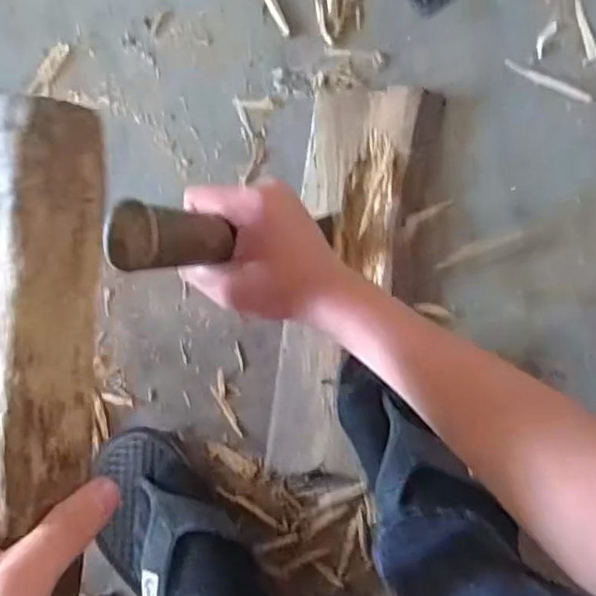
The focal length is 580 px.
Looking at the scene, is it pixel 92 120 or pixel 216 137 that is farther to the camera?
pixel 216 137

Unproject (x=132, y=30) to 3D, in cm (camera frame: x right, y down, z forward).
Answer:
(-15.8, -25.5, 53.3)

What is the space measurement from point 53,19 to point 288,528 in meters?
0.53

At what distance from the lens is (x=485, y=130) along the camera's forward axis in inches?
20.63

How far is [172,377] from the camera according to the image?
51.8cm

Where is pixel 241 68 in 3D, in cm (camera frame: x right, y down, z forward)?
(-5.3, -21.2, 52.8)

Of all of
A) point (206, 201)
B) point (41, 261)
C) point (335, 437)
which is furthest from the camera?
point (335, 437)

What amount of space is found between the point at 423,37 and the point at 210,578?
490mm

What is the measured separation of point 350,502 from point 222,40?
16.98 inches

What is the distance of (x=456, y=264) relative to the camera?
50.7 centimetres

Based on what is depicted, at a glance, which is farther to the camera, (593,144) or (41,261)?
(593,144)

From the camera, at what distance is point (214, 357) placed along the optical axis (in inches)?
20.38

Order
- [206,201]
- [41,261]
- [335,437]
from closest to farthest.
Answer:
[41,261]
[206,201]
[335,437]

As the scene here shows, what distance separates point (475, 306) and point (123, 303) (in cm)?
31.1

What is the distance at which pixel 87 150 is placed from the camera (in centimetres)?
23.3

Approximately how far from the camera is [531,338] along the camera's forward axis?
502mm

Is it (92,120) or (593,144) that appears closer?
(92,120)

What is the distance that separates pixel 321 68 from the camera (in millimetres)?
524

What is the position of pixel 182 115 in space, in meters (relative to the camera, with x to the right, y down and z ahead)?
(-0.108, -0.171, 0.530)

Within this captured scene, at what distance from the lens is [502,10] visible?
0.52m

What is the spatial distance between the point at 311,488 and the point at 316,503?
0.01 m

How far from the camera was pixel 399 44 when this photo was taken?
52.3 centimetres

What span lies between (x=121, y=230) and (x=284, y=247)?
101 mm
